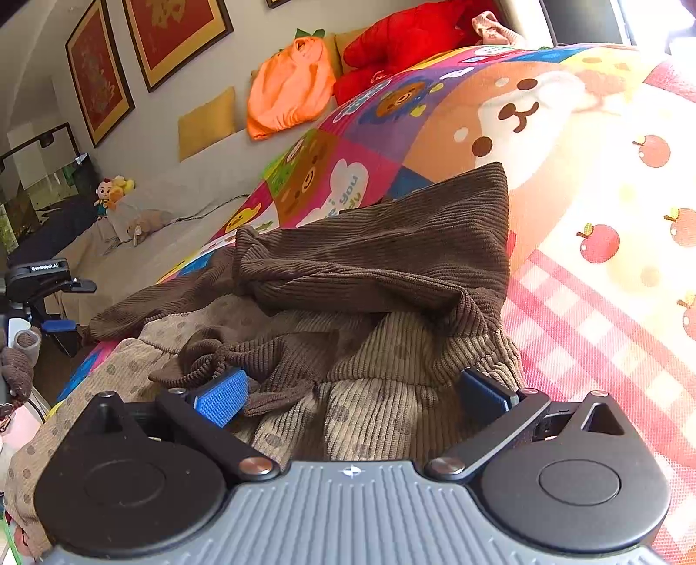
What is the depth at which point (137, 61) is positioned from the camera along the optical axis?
1.19m

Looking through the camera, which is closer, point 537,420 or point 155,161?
point 537,420

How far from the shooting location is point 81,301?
1.18 m

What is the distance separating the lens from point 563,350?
145mm

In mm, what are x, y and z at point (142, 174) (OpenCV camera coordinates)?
(-1354, -777, 1660)

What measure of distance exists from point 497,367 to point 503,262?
0.245 feet

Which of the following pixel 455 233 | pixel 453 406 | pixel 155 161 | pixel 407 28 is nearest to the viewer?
pixel 453 406

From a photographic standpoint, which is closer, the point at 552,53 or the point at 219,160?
the point at 552,53

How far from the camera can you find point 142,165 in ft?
5.30

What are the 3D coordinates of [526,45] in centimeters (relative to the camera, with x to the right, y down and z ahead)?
(36.2, -52.6, 45.8)

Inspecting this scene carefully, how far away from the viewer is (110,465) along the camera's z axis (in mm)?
47

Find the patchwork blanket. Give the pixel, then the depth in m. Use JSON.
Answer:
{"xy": [608, 282], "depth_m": 0.143}

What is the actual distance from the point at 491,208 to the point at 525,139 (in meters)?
0.10

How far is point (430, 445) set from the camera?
0.384 ft

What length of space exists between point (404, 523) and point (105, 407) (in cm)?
8.3

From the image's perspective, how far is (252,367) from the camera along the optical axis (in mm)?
164

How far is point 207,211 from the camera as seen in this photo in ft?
4.38

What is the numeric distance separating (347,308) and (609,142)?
8.78 inches

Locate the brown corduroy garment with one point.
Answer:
(391,269)
